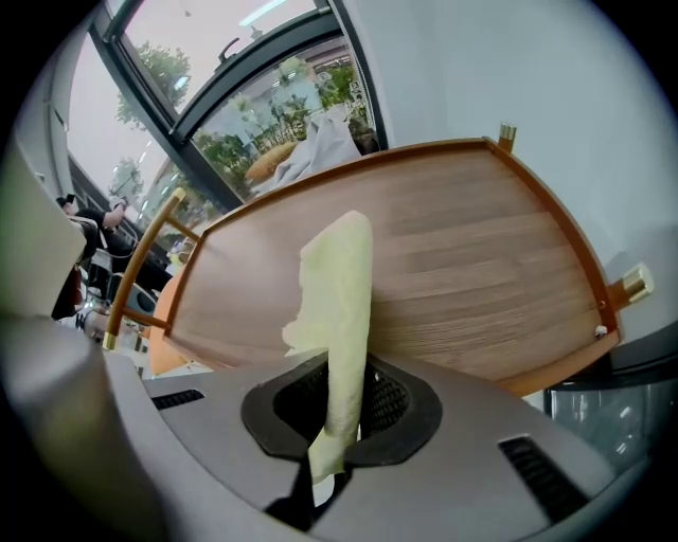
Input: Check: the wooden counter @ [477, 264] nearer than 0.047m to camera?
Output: Nope.
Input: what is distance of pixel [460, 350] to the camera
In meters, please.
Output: Roughly 0.085m.
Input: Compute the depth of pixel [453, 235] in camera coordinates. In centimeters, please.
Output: Roughly 12.3cm.
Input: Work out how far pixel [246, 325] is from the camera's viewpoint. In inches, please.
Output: Roughly 6.2in.
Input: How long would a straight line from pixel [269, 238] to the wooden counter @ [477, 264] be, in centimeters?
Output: Roughly 24.6cm.
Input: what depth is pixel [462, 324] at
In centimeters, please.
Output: Roughly 9.2cm.
